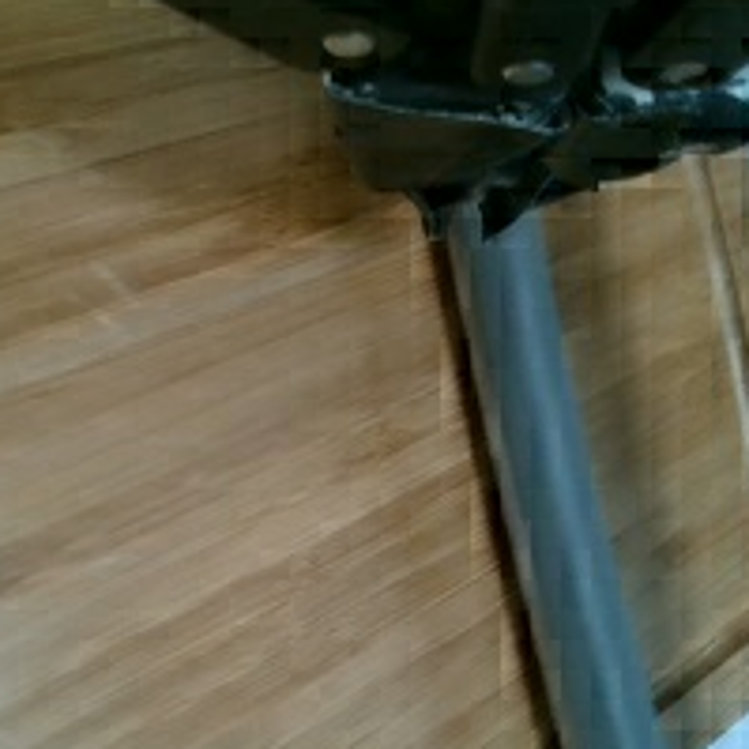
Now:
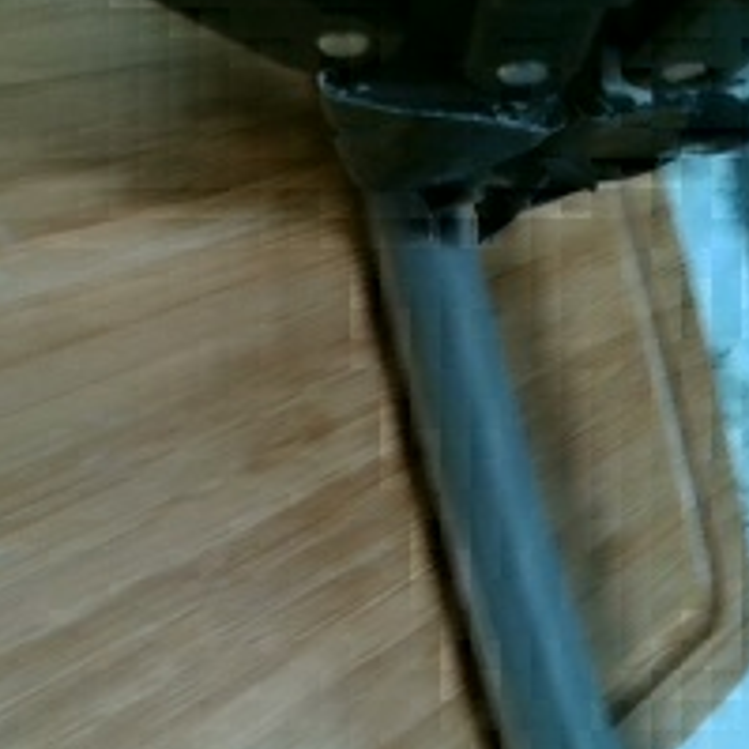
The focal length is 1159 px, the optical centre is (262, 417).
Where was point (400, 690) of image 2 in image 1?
[465, 673]
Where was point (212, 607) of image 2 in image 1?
[297, 602]
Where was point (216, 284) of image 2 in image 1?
[308, 317]
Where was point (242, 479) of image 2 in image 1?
[327, 490]
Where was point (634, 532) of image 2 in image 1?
[697, 530]
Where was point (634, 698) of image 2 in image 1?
[691, 679]
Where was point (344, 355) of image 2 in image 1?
[424, 375]
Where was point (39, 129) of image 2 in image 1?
[155, 190]
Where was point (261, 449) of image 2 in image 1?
[344, 463]
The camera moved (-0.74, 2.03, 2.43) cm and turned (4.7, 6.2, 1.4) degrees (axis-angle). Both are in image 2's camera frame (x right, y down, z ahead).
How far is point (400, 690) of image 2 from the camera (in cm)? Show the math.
In image 1: (465, 673)
Lens distortion: small
Corrected for the turn = (465, 673) rotated by (-4.7, -6.2, -1.4) degrees = (348, 767)
Disparity in y = 767 - 690 = 77 px
Pixels from centre = 767 - 417 = 350 px
Depth = (focal length * move down - pixels from centre * move ahead) / disparity = (1159 * 2.03 - 350 * 2.43) / 77 = (2352.77 - 850.5) / 77 = 1502.27 / 77 = 19.5 cm
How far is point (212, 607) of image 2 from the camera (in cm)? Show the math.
In image 1: (297, 602)
Lens distortion: small
Corrected for the turn = (297, 602) rotated by (-4.7, -6.2, -1.4) degrees = (177, 702)
Disparity in y = 702 - 607 = 95 px
Pixels from centre = 702 - 417 = 285 px
Depth = (focal length * move down - pixels from centre * move ahead) / disparity = (1159 * 2.03 - 285 * 2.43) / 95 = (2352.77 - 692.55) / 95 = 1660.22 / 95 = 17.5 cm
